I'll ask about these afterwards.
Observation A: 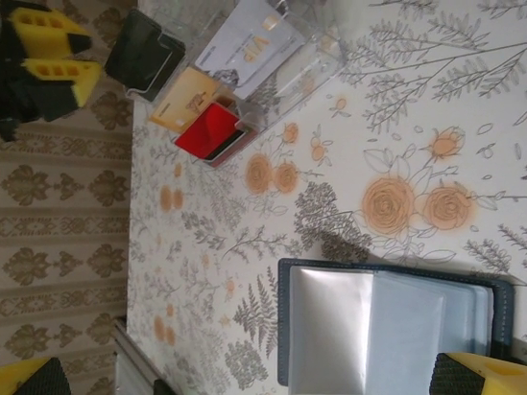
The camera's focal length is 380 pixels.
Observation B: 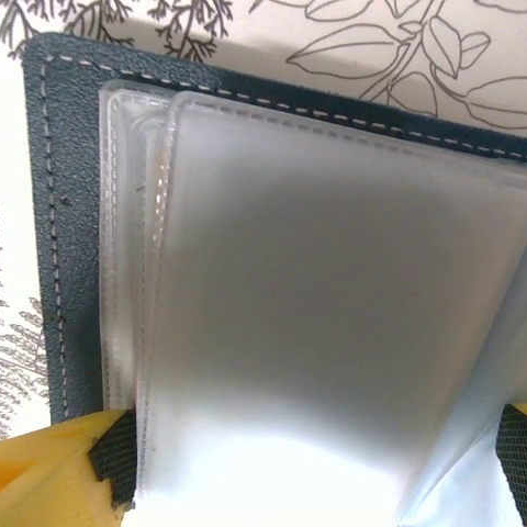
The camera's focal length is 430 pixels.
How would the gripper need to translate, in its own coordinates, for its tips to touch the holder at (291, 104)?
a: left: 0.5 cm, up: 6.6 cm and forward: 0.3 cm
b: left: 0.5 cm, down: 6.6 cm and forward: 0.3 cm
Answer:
a: left: 0.5 cm, up: 6.6 cm and forward: 0.3 cm
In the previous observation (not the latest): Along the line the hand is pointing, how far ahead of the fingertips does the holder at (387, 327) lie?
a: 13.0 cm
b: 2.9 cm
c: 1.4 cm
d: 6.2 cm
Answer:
a: 13.0 cm
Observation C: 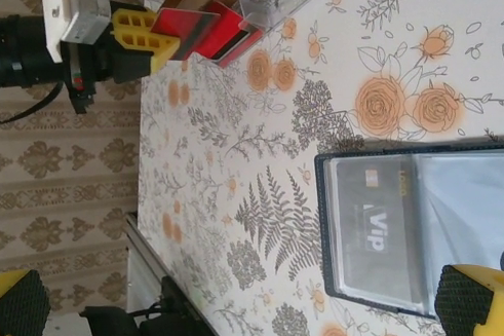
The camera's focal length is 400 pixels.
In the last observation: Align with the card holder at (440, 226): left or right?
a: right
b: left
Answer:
a: right
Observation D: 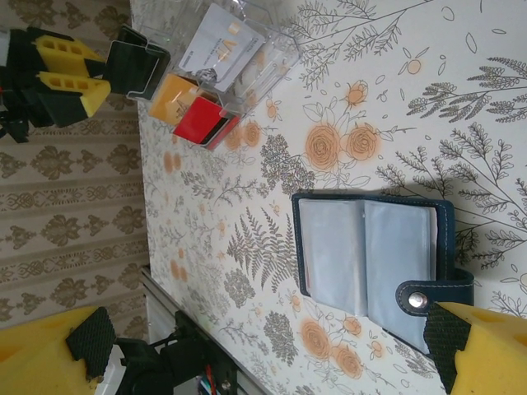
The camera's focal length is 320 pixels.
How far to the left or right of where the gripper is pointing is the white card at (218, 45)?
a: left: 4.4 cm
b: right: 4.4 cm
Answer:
a: left: 4.4 cm
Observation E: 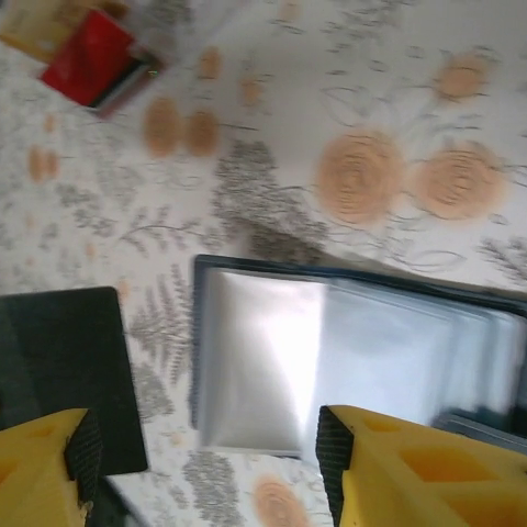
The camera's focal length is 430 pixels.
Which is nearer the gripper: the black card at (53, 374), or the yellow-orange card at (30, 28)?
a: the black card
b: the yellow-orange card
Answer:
a: the black card
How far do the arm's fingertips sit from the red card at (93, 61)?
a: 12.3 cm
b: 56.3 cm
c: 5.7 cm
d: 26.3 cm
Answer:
d: 26.3 cm
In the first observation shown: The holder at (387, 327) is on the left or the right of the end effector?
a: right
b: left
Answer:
a: right
